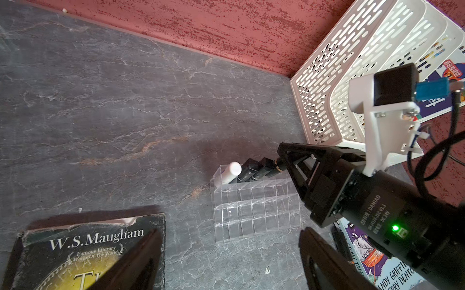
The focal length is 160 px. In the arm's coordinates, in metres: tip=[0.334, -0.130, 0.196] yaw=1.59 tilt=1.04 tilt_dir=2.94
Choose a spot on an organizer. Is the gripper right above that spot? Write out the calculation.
Organizer: pixel (254, 213)
Where the gripper would land: (186, 241)
Gap right in the image ≈ 0.117 m
Gap up in the image ≈ 0.044 m
Image right, in the arm's axes = (cos(yaw), sin(yaw)) = (cos(1.59), sin(1.59)) = (-0.019, 1.000)
Image up, in the arm's axes = (-sin(yaw), cos(yaw)) = (-1.000, -0.019)
Move = gap right * image right + gap up * image up = 0.117 * (-0.019, 1.000) + 0.044 * (-1.000, -0.019) = (-0.046, 0.116) m
Target = tip + move = (0.334, -0.130) + (-0.046, 0.116) = (0.288, -0.014) m
Distance to move = sqrt((-0.046)^2 + 0.116^2) = 0.125 m
Lined up (within 0.02 m)? 0.125 >= 0.02, so no
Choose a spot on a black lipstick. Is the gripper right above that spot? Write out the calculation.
Black lipstick: pixel (272, 173)
Where the gripper would land: (186, 241)
Gap right in the image ≈ 0.106 m
Gap up in the image ≈ 0.086 m
Image right, in the arm's axes = (cos(yaw), sin(yaw)) = (cos(1.59), sin(1.59)) = (-0.019, 1.000)
Image up, in the arm's axes = (-sin(yaw), cos(yaw)) = (-1.000, -0.019)
Move = gap right * image right + gap up * image up = 0.106 * (-0.019, 1.000) + 0.086 * (-1.000, -0.019) = (-0.088, 0.104) m
Target = tip + move = (0.334, -0.130) + (-0.088, 0.104) = (0.246, -0.026) m
Distance to move = sqrt((-0.088)^2 + 0.104^2) = 0.136 m
Lined up (within 0.02 m)? 0.136 >= 0.02, so no
